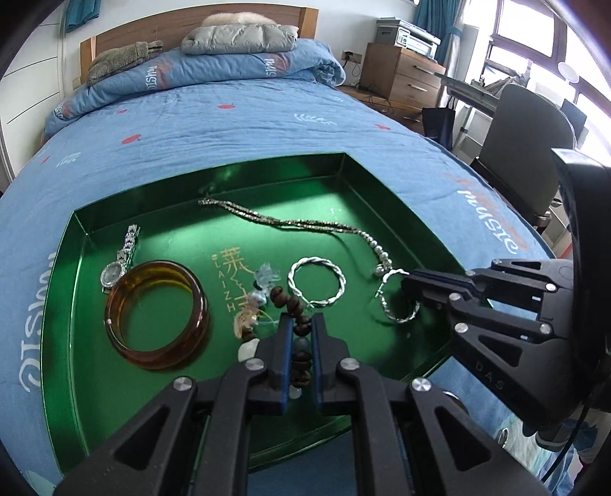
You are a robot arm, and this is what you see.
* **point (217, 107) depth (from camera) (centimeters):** 46.0
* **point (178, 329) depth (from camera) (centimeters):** 12.8
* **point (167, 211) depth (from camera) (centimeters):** 19.1
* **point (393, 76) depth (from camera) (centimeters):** 111.6
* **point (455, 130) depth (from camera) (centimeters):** 136.9
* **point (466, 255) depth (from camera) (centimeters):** 21.6
